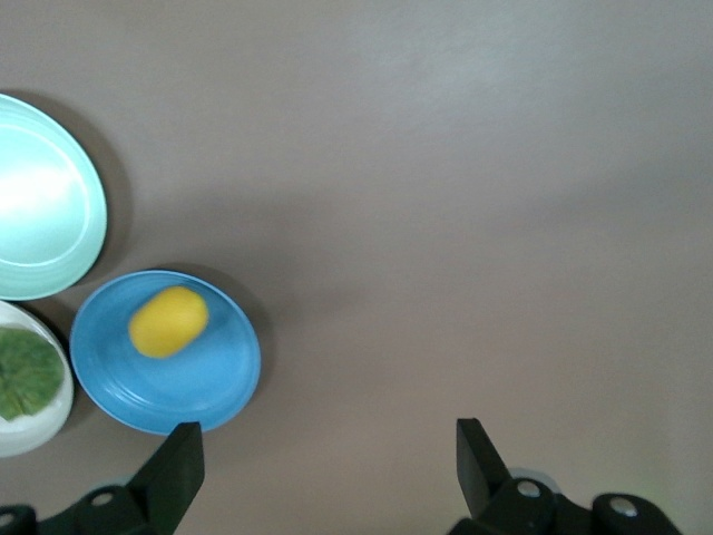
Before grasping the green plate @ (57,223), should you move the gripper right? No.
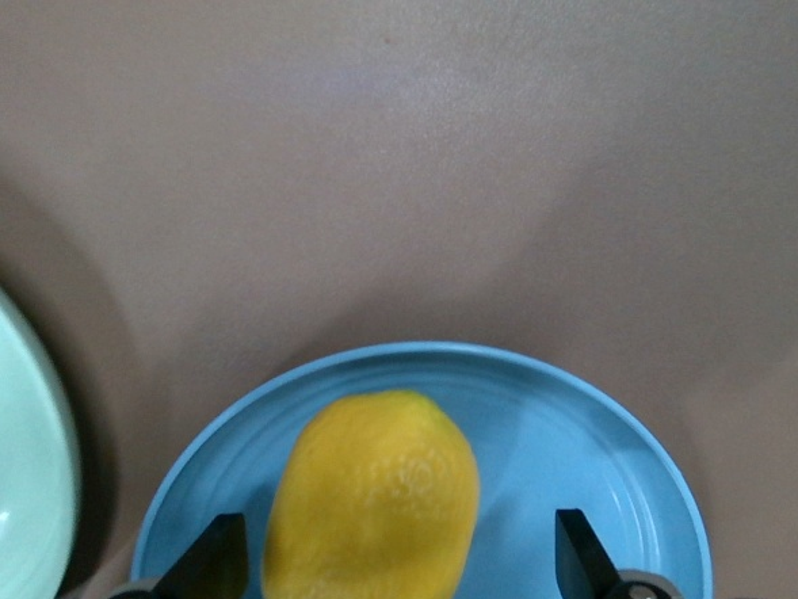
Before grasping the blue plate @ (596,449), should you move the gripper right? Yes.
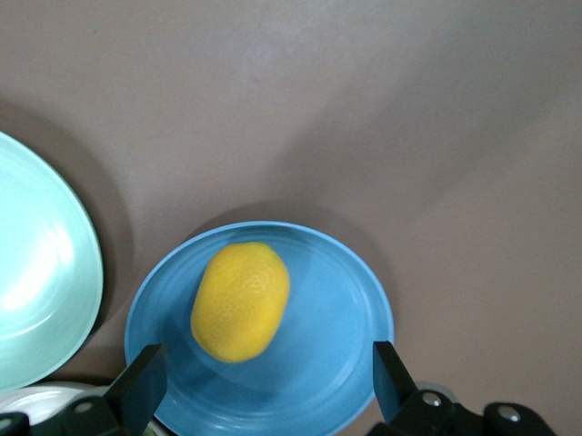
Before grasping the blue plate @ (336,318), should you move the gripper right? Yes.
